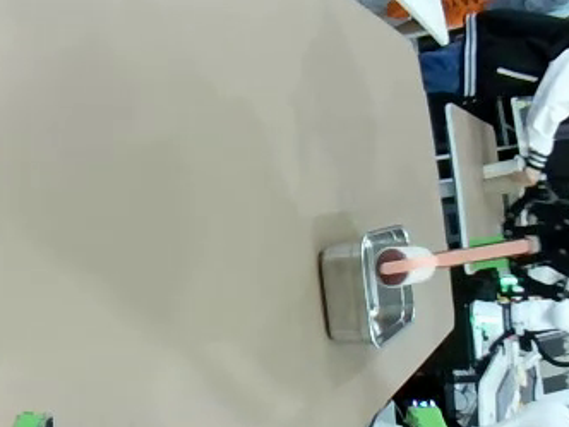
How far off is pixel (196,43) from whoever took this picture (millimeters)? 517 millimeters
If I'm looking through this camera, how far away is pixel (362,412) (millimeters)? 749 millimeters
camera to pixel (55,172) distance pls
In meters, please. 0.357 meters
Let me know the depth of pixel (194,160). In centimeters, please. 49.1 centimeters
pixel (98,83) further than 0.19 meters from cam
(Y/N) Y
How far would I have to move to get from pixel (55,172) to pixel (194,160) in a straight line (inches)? 5.9 inches
